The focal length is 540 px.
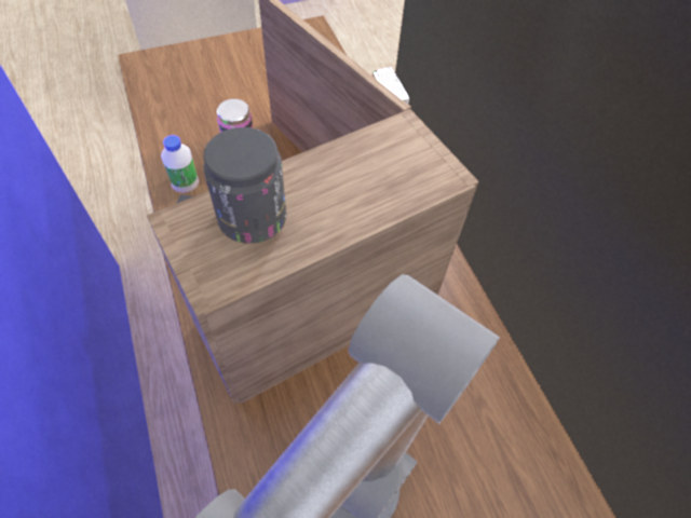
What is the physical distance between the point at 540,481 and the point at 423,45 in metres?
1.118

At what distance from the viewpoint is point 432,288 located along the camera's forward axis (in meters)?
0.930

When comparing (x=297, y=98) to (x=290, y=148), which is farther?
(x=290, y=148)

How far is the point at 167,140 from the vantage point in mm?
1010

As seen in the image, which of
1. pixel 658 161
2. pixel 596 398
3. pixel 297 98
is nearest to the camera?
pixel 658 161

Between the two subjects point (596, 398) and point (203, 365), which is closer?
point (203, 365)

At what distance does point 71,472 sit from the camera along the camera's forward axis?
96.2 centimetres

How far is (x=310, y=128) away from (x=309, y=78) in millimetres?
122

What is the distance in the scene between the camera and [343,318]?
32.43 inches

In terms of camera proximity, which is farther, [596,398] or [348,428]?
[596,398]

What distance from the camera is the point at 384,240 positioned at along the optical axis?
2.296ft

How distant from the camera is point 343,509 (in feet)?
2.459

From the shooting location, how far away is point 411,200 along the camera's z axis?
70.4 centimetres

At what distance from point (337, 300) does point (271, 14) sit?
538 millimetres

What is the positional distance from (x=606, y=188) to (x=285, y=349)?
2.050 ft

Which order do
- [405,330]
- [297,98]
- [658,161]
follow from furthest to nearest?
[297,98], [658,161], [405,330]

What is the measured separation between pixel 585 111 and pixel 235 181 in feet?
2.245

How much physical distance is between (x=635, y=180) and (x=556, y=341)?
18.89 inches

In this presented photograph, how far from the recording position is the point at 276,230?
656 mm

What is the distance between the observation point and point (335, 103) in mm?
942

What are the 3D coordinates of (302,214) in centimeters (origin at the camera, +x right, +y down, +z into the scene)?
(-5.4, -5.6, 68.6)

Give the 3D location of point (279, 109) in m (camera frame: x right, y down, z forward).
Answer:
(-0.139, -0.313, 1.139)

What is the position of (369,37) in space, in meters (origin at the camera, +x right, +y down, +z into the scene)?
(0.123, -1.126, 2.762)
